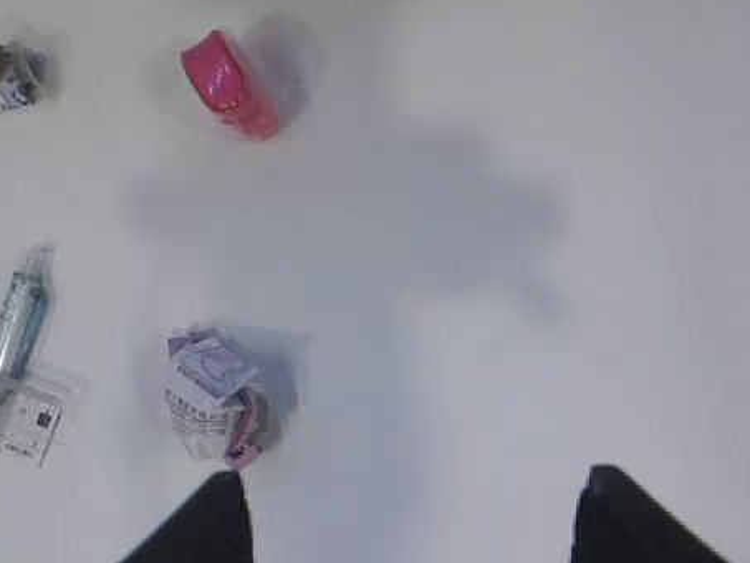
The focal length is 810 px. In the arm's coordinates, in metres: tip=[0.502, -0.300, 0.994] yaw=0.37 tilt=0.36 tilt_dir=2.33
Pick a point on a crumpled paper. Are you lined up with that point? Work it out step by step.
Crumpled paper: at (214, 399)
Spot straight below the gripper: (467, 337)
Offset right in the picture ≈ -0.092 m
Offset up in the picture ≈ -0.020 m
Picture right, in the arm's axes = (cos(yaw), sin(yaw)) = (cos(0.37), sin(0.37)) = (0.932, 0.362)
Picture up, in the arm's axes = (-sin(yaw), cos(yaw)) = (-0.362, 0.932)
Move = offset right × picture right + offset up × picture up = -0.092 × (0.932, 0.362) + (-0.020) × (-0.362, 0.932) = (-0.079, -0.052) m
Goal = tip + move = (0.502, -0.300) + (-0.079, -0.052) = (0.423, -0.352) m
Distance to move = √((-0.079)² + (-0.052)²) = 0.095 m
Lined up (within 0.02 m)? 0.095 ≥ 0.02, so no
